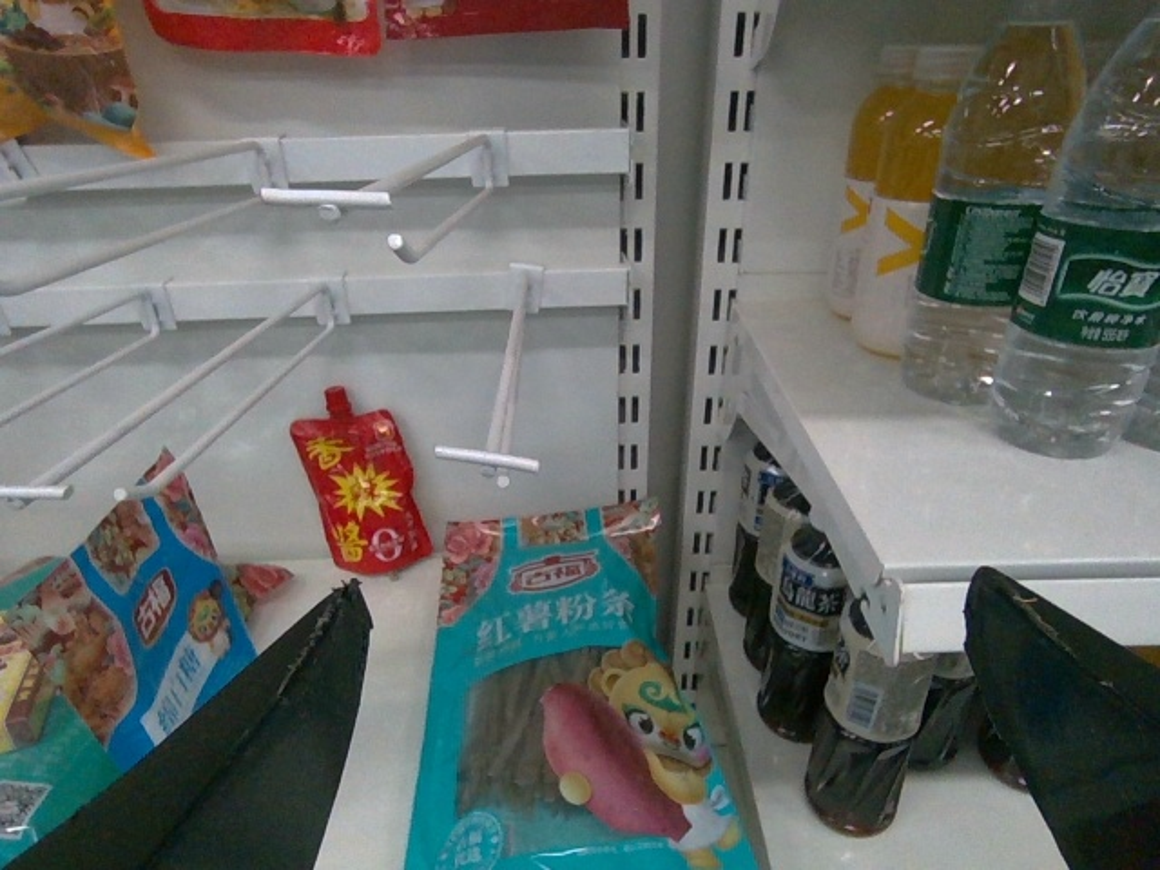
Distance of the red pouch relative to the teal noodle packet? Tell me briefly.
Answer: 29 centimetres or so.
To pick up the red pouch, how wide is it across? Tell me briefly.
Answer: My estimate is 9 centimetres.
Report the depth value at the red pouch. Tell me briefly.
Answer: Maybe 64 centimetres.
What's the depth of the teal noodle packet in this frame? Tell me briefly.
Answer: About 48 centimetres from the camera.
